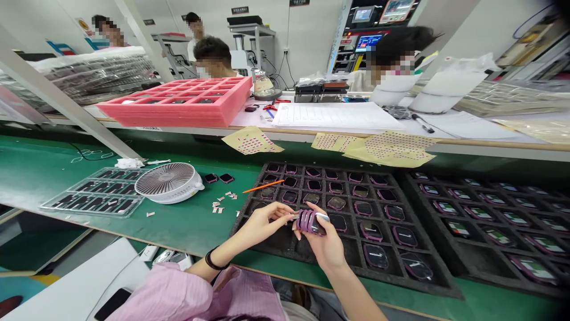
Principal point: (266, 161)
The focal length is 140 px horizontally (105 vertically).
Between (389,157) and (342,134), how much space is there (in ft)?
0.51

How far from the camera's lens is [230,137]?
42.2 centimetres

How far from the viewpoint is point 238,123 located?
0.39 metres

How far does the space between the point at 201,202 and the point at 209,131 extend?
291mm

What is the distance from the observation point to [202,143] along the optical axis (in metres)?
0.84

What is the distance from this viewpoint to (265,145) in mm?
416

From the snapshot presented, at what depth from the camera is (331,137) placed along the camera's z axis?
1.129 feet

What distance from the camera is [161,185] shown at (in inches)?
16.26

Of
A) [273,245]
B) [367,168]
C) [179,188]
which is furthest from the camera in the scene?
[367,168]

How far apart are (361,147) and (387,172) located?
0.25 meters

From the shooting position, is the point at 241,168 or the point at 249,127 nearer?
the point at 249,127

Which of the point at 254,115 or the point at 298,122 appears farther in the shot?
the point at 254,115

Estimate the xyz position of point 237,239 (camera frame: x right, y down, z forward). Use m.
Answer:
(-0.052, 0.183, 0.252)

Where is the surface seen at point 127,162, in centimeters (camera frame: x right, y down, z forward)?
(-57.5, 0.8, 58.6)

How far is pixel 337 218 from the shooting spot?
359mm

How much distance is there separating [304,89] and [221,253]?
0.61 m

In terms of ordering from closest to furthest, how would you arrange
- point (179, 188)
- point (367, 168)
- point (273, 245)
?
1. point (273, 245)
2. point (179, 188)
3. point (367, 168)

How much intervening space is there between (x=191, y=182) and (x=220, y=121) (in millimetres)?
260

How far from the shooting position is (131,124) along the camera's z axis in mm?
387

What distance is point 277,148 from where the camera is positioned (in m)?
0.43

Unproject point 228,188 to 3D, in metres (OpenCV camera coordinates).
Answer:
(-0.133, 0.123, 0.493)

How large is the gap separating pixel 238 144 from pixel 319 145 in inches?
9.22
